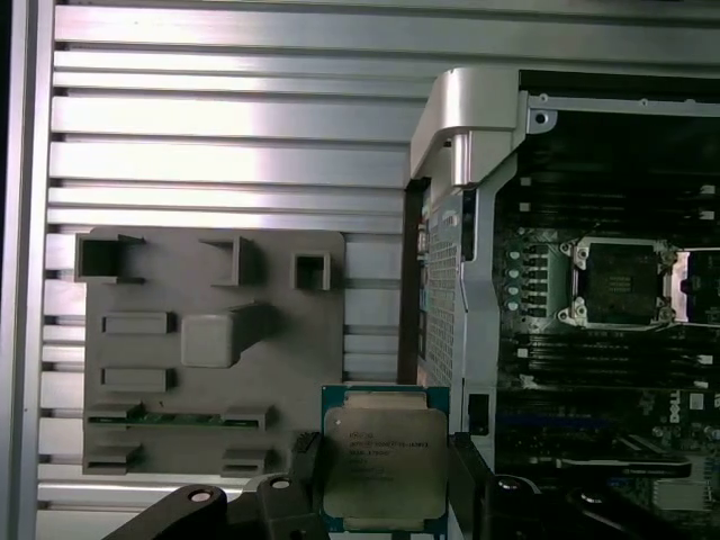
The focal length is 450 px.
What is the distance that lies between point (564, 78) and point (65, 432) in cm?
45.2

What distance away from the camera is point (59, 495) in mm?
379

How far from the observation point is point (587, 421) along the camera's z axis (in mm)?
359

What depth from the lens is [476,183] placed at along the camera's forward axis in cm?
22.2

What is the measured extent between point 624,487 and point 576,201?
0.239 meters

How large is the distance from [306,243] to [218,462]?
0.200 metres

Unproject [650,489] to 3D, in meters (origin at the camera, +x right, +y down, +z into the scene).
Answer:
(0.241, 0.177, 0.364)

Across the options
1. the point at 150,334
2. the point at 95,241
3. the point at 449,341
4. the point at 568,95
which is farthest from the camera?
the point at 150,334

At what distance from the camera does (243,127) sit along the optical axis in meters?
0.383

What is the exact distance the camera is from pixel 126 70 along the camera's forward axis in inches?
15.12

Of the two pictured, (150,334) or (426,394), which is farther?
(150,334)

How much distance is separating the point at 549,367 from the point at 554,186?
0.148 meters

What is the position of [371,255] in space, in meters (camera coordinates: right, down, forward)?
(0.011, -0.017, 0.383)

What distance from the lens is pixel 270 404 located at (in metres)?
0.376

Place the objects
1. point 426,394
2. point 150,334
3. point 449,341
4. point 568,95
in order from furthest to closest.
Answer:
1. point 150,334
2. point 449,341
3. point 568,95
4. point 426,394

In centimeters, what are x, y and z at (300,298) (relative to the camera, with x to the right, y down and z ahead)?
(-4.9, 1.9, 37.7)

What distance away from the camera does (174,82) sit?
0.384 metres

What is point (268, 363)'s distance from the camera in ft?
1.233

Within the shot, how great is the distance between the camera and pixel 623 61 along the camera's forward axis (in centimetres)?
38.6

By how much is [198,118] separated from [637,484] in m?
0.481

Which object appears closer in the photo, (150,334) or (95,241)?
(95,241)

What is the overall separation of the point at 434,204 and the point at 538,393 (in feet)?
0.594

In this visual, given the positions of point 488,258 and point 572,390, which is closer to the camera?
point 488,258
